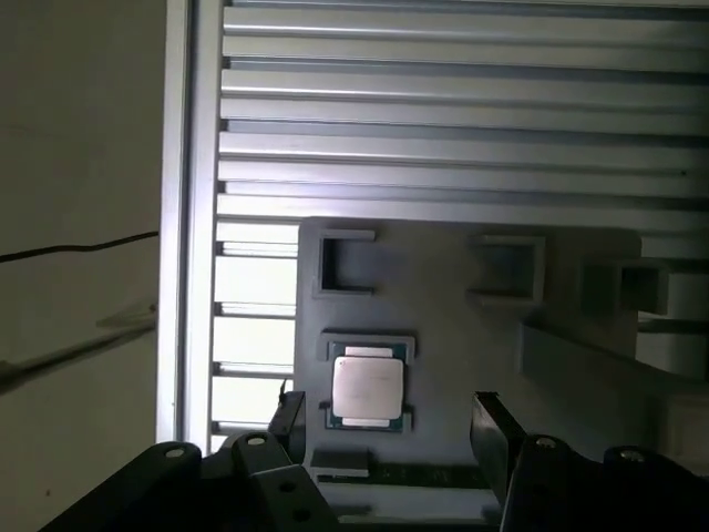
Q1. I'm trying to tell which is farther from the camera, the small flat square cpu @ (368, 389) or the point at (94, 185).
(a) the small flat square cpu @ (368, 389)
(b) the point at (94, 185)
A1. b

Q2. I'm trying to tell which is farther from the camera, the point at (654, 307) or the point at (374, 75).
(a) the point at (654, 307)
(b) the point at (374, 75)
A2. b

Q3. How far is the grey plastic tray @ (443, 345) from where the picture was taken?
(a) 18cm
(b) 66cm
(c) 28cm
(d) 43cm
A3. c

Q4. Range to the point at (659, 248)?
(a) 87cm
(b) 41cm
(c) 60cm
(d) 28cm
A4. d

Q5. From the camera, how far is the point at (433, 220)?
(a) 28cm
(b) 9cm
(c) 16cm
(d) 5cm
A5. a

